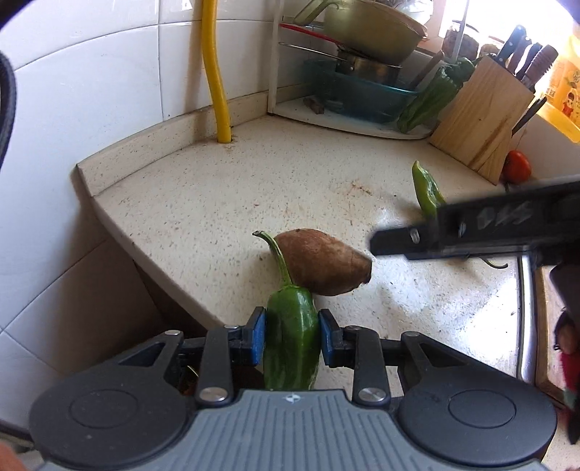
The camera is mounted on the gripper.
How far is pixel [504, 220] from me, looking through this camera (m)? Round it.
0.08 m
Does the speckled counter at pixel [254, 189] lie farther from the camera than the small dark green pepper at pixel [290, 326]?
yes
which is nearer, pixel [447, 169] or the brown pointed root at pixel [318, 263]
the brown pointed root at pixel [318, 263]
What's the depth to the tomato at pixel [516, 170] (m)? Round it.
0.38 m
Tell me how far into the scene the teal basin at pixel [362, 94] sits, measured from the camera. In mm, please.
379 mm
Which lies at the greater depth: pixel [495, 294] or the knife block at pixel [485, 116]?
the knife block at pixel [485, 116]
